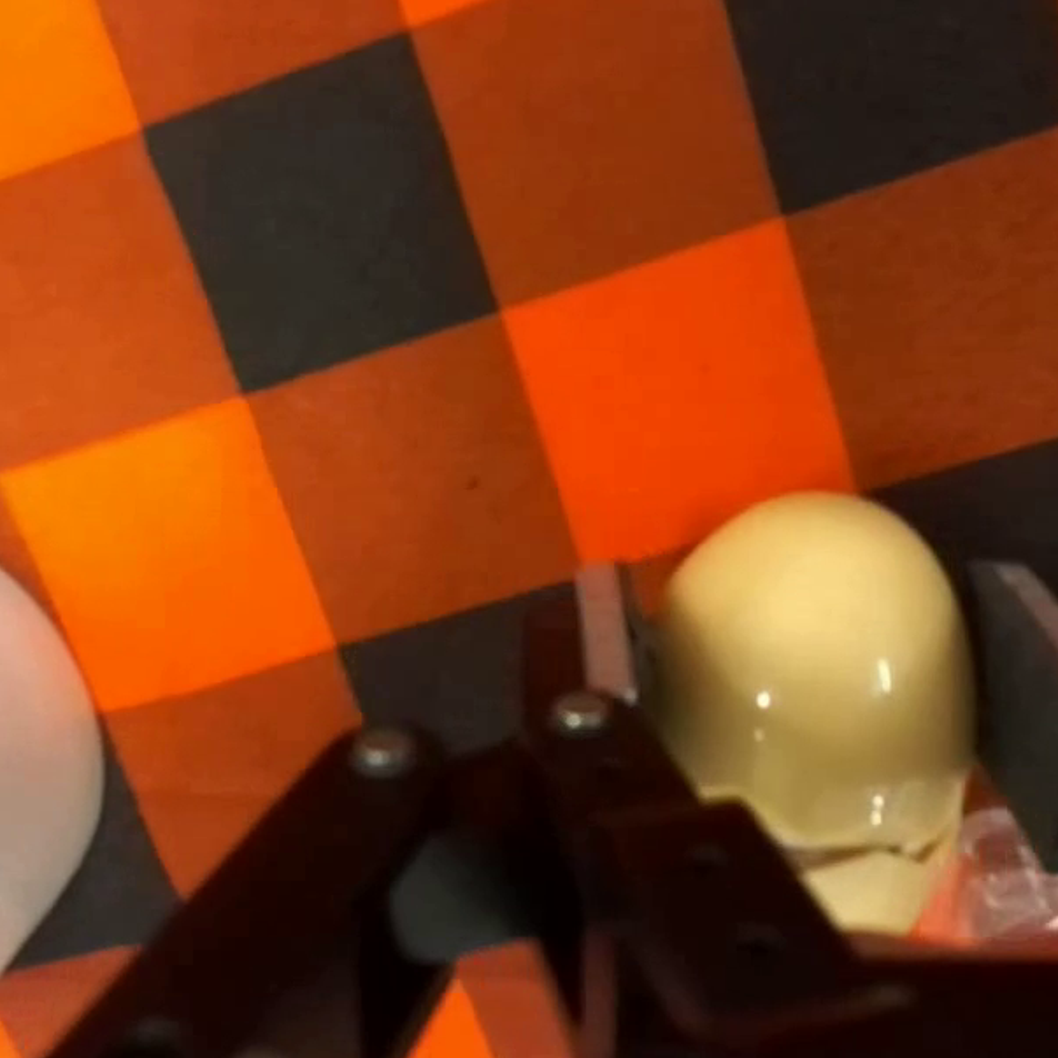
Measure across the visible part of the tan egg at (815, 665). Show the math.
Actual size ≈ 4.4 cm
Edges: (815, 493), (815, 851)
Size in the image = 851 - 493 = 358 px
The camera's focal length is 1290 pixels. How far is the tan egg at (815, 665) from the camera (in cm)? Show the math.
Depth = focal length · actual size / size in the image = 1290 · 4.4 / 358 = 15.9 cm
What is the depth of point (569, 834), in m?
0.112
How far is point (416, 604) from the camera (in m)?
0.196
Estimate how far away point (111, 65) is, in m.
0.179
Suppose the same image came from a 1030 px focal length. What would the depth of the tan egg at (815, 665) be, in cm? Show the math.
Depth = focal length · actual size / size in the image = 1030 · 4.4 / 358 = 12.7 cm
